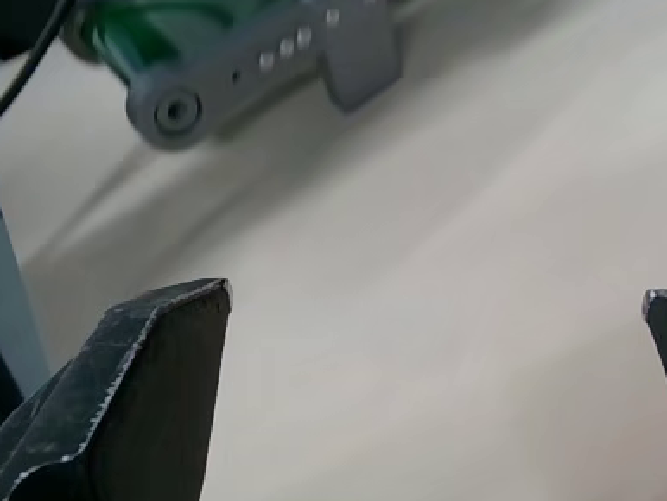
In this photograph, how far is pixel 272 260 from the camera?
284mm

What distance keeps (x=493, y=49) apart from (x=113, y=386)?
0.297m

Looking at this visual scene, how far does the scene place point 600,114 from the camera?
280mm

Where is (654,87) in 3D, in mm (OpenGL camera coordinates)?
(136, 70, -281)

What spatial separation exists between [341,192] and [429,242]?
50 mm

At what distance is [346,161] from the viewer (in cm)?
30.6

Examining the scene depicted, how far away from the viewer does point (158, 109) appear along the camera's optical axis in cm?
26.9

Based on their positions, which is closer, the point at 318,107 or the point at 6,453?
the point at 6,453

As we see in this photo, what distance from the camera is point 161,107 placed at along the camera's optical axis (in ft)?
0.885

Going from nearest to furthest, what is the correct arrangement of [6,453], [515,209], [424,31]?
[6,453] → [515,209] → [424,31]

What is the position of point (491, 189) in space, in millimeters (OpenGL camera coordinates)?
(64, 25, -272)

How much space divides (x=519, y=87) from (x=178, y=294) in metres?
0.253

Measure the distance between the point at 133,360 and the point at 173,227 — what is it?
24.9 centimetres

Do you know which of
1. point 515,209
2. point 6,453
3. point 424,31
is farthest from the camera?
point 424,31

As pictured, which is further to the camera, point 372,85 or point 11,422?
point 372,85

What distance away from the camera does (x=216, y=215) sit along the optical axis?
309 millimetres

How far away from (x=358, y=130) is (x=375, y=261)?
0.250 ft

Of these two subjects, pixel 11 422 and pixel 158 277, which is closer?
pixel 11 422

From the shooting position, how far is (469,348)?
9.09 inches

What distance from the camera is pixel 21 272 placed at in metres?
0.323

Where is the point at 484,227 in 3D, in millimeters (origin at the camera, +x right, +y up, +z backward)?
(59, 9, -262)

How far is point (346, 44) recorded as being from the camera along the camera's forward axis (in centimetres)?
29.9

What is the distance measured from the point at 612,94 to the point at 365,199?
11.5 centimetres
